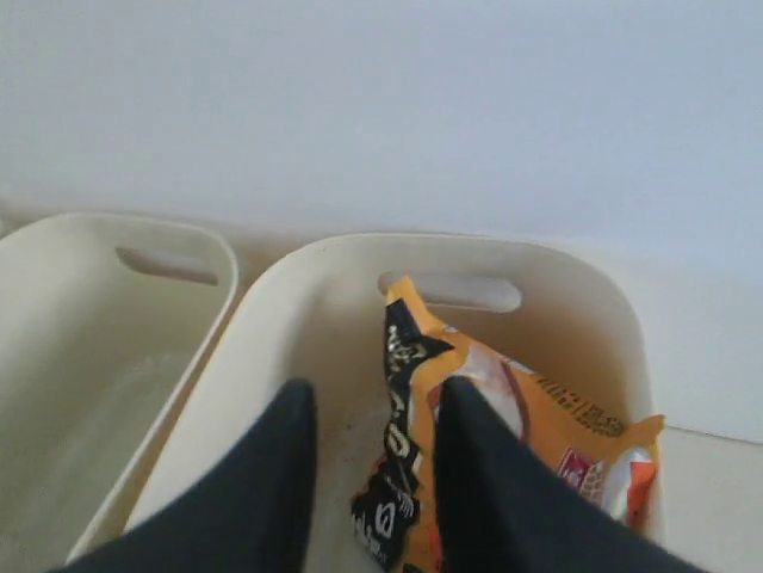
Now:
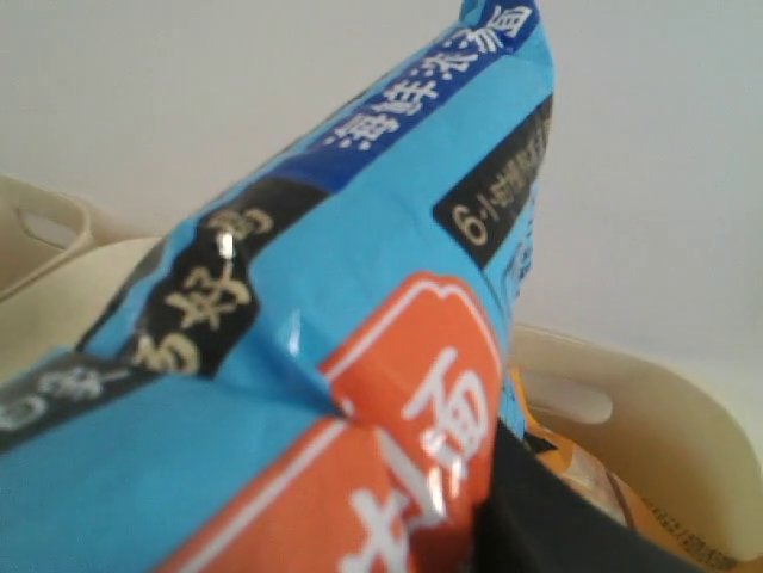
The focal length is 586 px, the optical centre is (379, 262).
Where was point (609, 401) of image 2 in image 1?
[516, 289]
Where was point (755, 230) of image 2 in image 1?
[593, 93]
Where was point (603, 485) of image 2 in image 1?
[497, 375]
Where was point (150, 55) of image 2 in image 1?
out of view
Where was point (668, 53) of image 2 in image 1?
out of view
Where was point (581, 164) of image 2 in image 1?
[407, 58]
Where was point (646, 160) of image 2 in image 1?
[466, 40]
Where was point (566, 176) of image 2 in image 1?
[399, 73]
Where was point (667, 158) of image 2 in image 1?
[484, 34]
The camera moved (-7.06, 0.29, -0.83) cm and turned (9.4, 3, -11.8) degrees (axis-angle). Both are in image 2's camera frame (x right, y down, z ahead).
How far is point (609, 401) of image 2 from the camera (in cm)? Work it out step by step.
In image 1: (516, 289)
Lens distortion: small
Corrected for the turn = (516, 289) rotated by (-9.4, -3, 11.8) degrees = (469, 411)
Shift in x = 469 - 609 = -140 px
Pixels from centre = 469 - 379 = 90 px
Depth = (focal length * move right - pixels from centre * move ahead) / shift = (586 * (-7.06) - 90 * (-0.83)) / (-140) = (-4137.16 - (-74.7)) / (-140) = -4062.46 / (-140) = 29.0 cm
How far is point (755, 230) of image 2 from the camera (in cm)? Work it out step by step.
In image 1: (593, 93)
Lens distortion: small
Corrected for the turn = (593, 93) rotated by (-9.4, -3, 11.8) degrees = (573, 236)
Shift in x = 573 - 755 = -182 px
Pixels from centre = 573 - 379 = 194 px
Depth = (focal length * move right - pixels from centre * move ahead) / shift = (586 * (-7.06) - 194 * (-0.83)) / (-182) = (-4137.16 - (-161.02)) / (-182) = -3976.14 / (-182) = 21.8 cm
